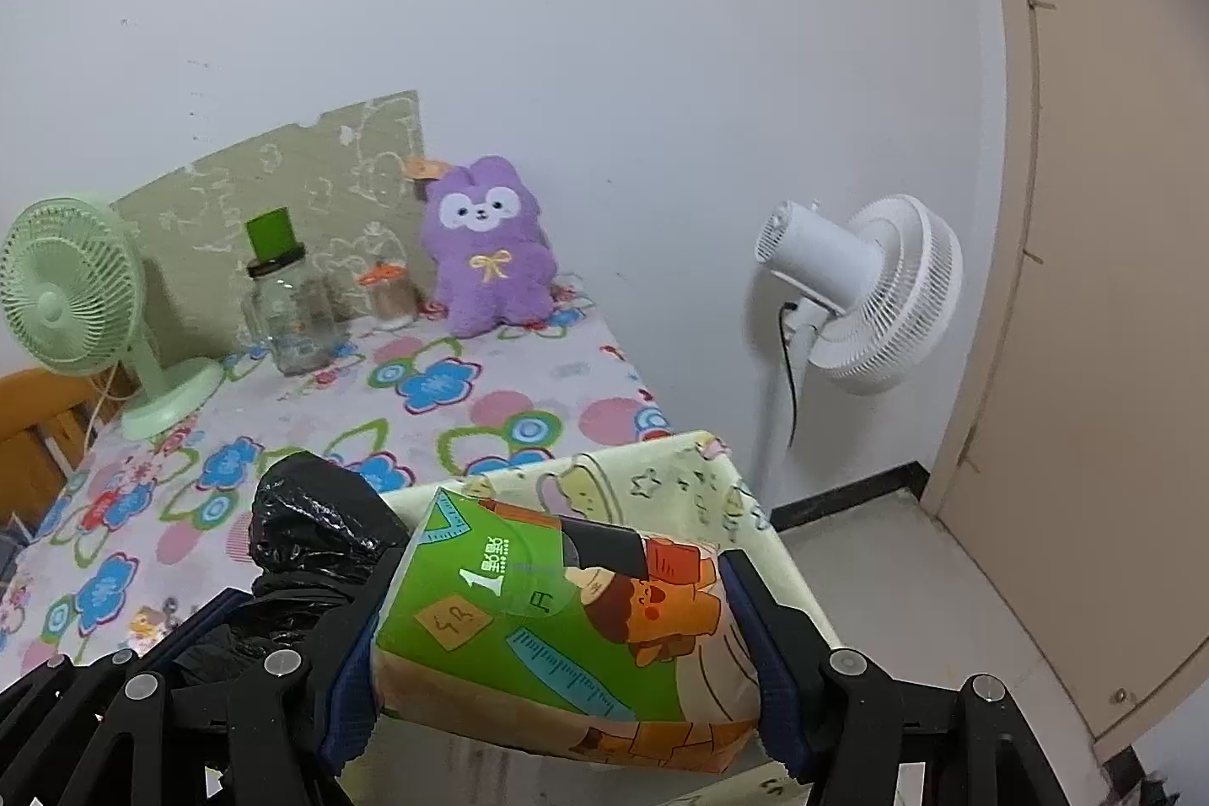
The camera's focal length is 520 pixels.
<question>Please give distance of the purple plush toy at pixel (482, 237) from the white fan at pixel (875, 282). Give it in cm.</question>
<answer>My estimate is 48.0 cm.</answer>
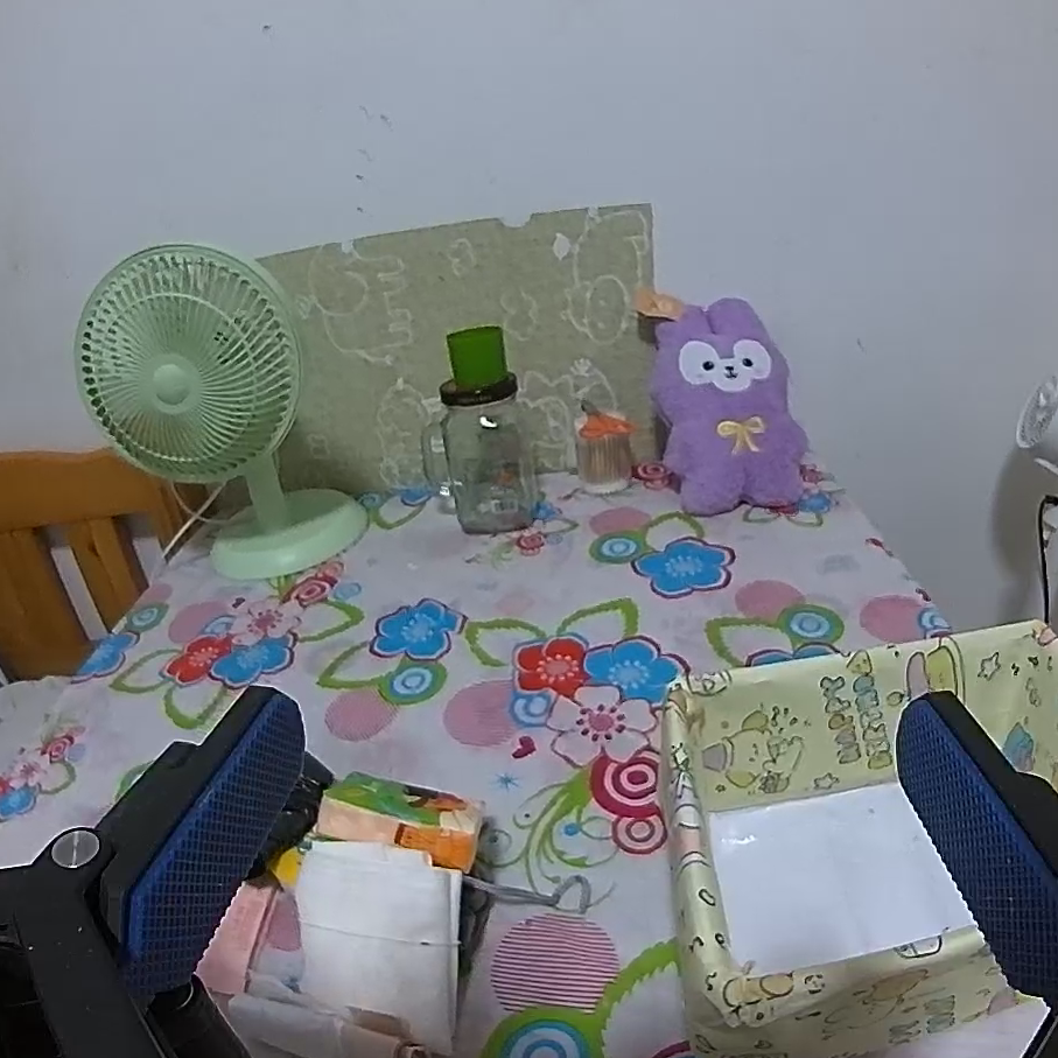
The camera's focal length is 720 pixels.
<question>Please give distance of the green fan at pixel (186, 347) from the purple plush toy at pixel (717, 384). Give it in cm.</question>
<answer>My estimate is 47.2 cm.</answer>
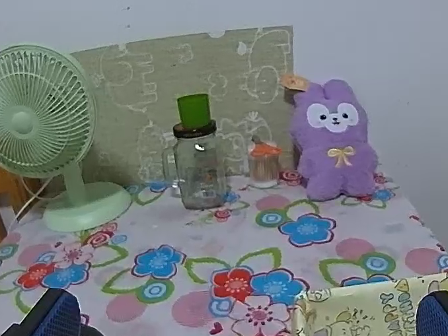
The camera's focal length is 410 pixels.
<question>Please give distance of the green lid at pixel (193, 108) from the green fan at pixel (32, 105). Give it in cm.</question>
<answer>My estimate is 25.2 cm.</answer>
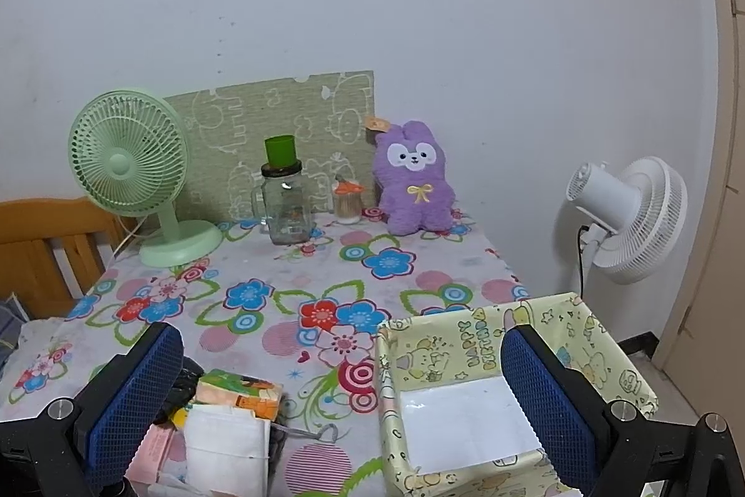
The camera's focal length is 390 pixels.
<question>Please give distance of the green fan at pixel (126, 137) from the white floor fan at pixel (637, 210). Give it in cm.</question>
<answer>My estimate is 94.7 cm.</answer>
